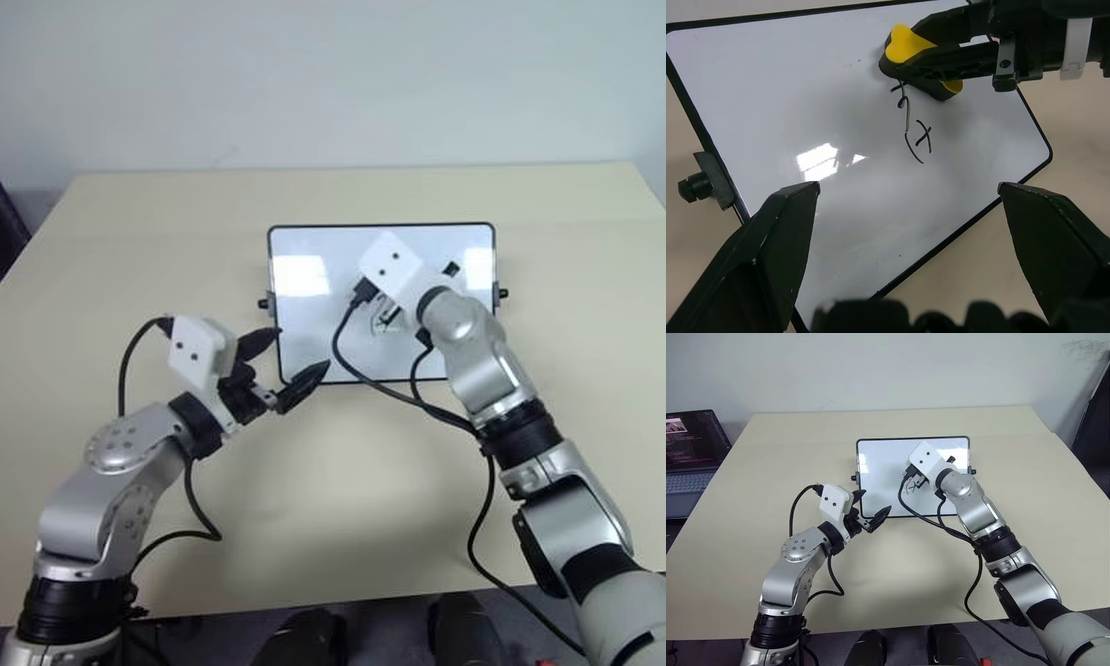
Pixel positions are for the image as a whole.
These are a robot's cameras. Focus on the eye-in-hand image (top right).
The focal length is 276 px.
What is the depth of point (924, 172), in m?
0.194
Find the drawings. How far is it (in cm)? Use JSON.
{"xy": [925, 133], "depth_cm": 20.3}
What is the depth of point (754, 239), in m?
0.063
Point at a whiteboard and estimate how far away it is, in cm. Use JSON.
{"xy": [805, 103], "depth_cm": 16.8}
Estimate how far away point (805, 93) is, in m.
0.170
